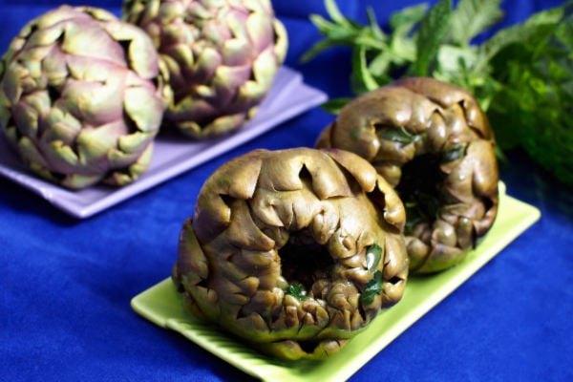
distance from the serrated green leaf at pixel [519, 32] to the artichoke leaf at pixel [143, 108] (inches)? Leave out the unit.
7.6

